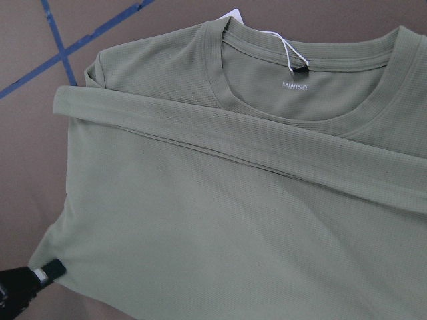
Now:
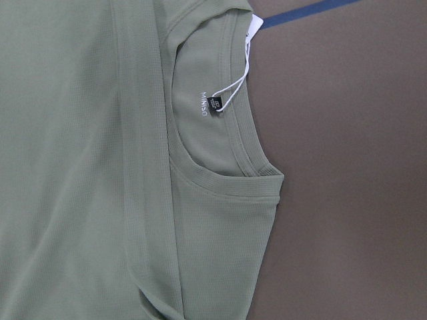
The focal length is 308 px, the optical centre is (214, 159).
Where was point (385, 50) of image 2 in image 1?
out of view
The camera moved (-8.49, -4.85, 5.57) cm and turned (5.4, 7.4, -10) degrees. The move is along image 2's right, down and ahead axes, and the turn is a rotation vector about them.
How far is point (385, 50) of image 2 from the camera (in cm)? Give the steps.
In image 1: out of view, so can't triangulate
Depth: about 27.1 cm
